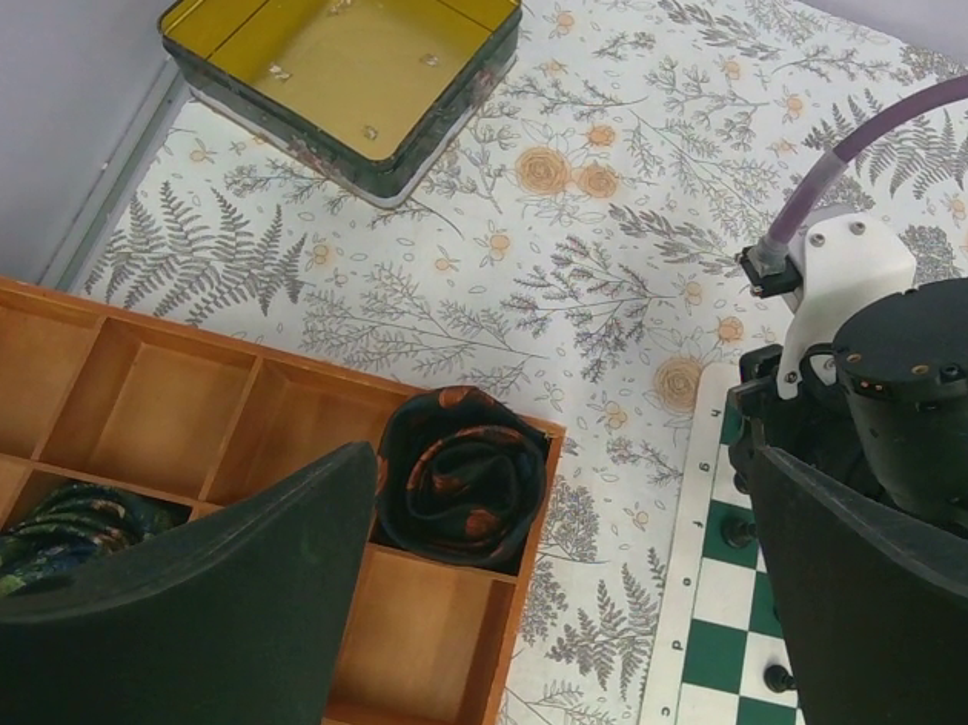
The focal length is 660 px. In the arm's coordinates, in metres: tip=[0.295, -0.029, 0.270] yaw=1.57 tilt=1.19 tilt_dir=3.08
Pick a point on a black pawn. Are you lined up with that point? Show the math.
Black pawn: at (773, 679)
Going straight down, the gripper lands at: (506, 531)
Gap right in the image ≈ 0.168 m
Gap up in the image ≈ -0.080 m
Image right, in the arm's axes = (cos(yaw), sin(yaw)) = (cos(1.57), sin(1.57)) = (0.001, 1.000)
Image up, in the arm's axes = (-sin(yaw), cos(yaw)) = (-1.000, 0.001)
Move = gap right · image right + gap up · image up = 0.168 · (0.001, 1.000) + (-0.080) · (-1.000, 0.001) = (0.080, 0.168) m
New position = tip + move = (0.295, -0.029) + (0.080, 0.168) = (0.375, 0.139) m
Length of the move = √(0.080² + 0.168²) = 0.186 m
Lined up (within 0.02 m)? 0.186 ≥ 0.02, so no
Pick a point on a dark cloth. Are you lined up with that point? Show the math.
Dark cloth: at (460, 453)
Going straight down, the gripper lands at: (506, 531)
Gap right in the image ≈ -0.026 m
Gap up in the image ≈ 0.041 m
Image right, in the arm's axes = (cos(yaw), sin(yaw)) = (cos(1.57), sin(1.57)) = (0.001, 1.000)
Image up, in the arm's axes = (-sin(yaw), cos(yaw)) = (-1.000, 0.001)
Move = gap right · image right + gap up · image up = -0.026 · (0.001, 1.000) + 0.041 · (-1.000, 0.001) = (-0.041, -0.026) m
New position = tip + move = (0.295, -0.029) + (-0.041, -0.026) = (0.254, -0.055) m
Length of the move = √((-0.041)² + (-0.026)²) = 0.049 m
Lined up (within 0.02 m)? 0.049 ≥ 0.02, so no
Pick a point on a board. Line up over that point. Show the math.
Board: at (709, 699)
Going straight down, the gripper lands at: (506, 531)
Gap right in the image ≈ 0.127 m
Gap up in the image ≈ -0.091 m
Image right, in the arm's axes = (cos(yaw), sin(yaw)) = (cos(1.57), sin(1.57)) = (0.001, 1.000)
Image up, in the arm's axes = (-sin(yaw), cos(yaw)) = (-1.000, 0.001)
Move = gap right · image right + gap up · image up = 0.127 · (0.001, 1.000) + (-0.091) · (-1.000, 0.001) = (0.091, 0.127) m
New position = tip + move = (0.295, -0.029) + (0.091, 0.127) = (0.386, 0.098) m
Length of the move = √(0.091² + 0.127²) = 0.156 m
Lined up already (within 0.02 m)? 0.156 ≥ 0.02, so no
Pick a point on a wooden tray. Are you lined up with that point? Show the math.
Wooden tray: at (76, 390)
Going straight down, the gripper lands at: (506, 531)
Gap right in the image ≈ -0.227 m
Gap up in the image ≈ 0.069 m
Image right, in the arm's axes = (cos(yaw), sin(yaw)) = (cos(1.57), sin(1.57)) = (0.001, 1.000)
Image up, in the arm's axes = (-sin(yaw), cos(yaw)) = (-1.000, 0.001)
Move = gap right · image right + gap up · image up = -0.227 · (0.001, 1.000) + 0.069 · (-1.000, 0.001) = (-0.069, -0.227) m
New position = tip + move = (0.295, -0.029) + (-0.069, -0.227) = (0.226, -0.256) m
Length of the move = √((-0.069)² + (-0.227)²) = 0.237 m
Lined up (within 0.02 m)? 0.237 ≥ 0.02, so no
